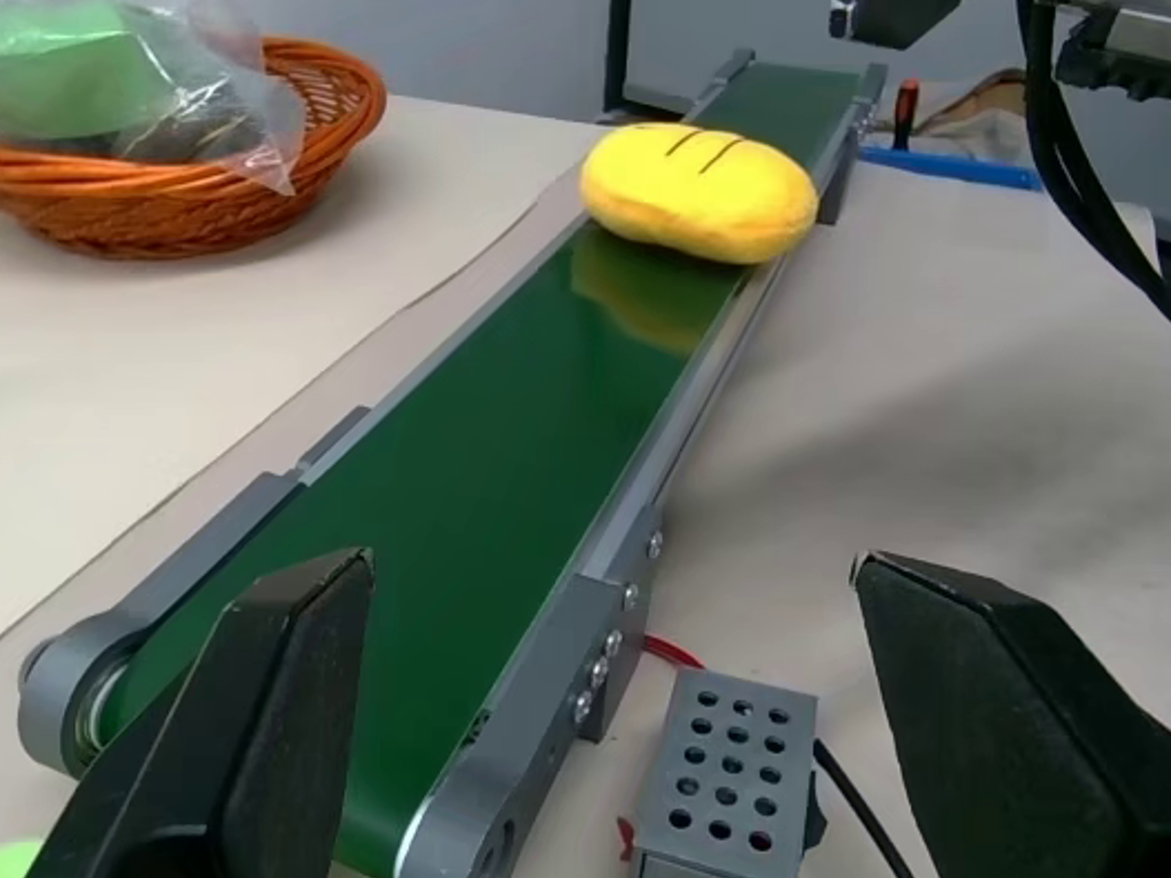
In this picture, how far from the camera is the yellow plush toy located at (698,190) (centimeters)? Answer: 34.9 centimeters.
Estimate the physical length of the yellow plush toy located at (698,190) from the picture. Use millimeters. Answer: 99 millimeters.
